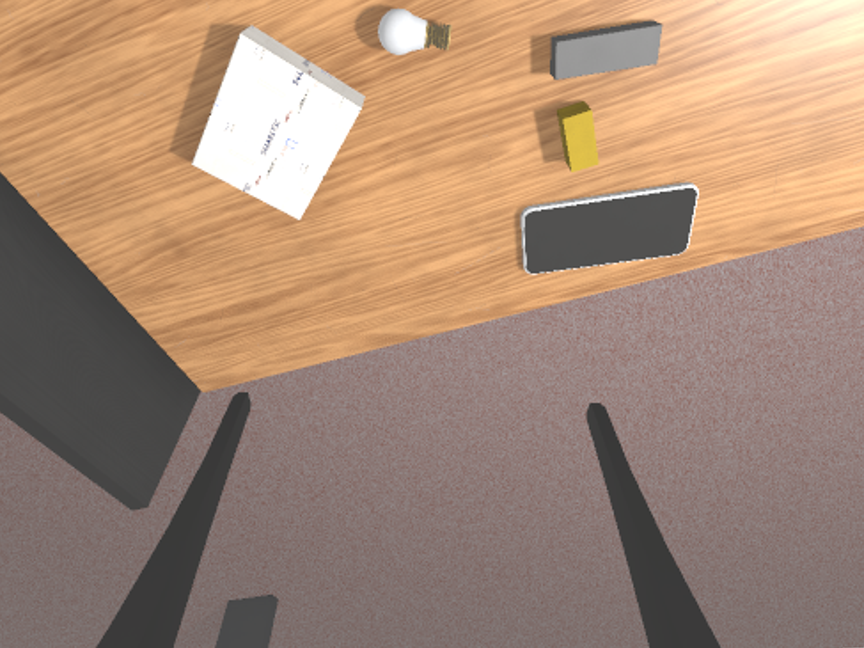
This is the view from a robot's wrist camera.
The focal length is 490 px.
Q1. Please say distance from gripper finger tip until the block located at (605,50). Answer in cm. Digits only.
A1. 32.8

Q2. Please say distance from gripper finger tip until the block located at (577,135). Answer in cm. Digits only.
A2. 32.5

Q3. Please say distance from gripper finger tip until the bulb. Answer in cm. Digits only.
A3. 29.5

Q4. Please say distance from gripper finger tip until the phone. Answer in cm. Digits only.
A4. 37.9

